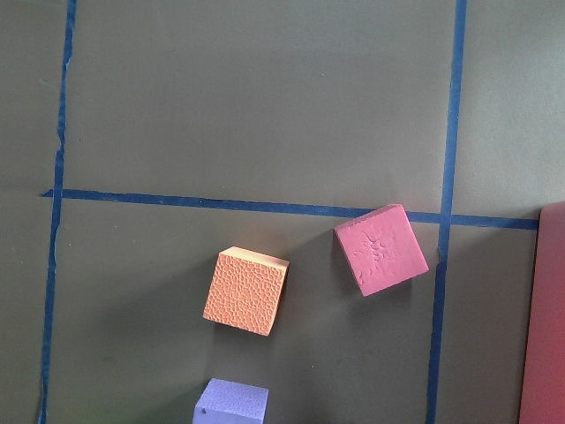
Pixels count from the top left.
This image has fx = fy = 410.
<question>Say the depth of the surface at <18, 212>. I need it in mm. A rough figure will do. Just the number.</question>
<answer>434</answer>
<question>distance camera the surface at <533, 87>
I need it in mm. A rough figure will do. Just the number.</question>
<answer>393</answer>
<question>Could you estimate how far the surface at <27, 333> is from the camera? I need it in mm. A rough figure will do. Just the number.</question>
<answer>433</answer>
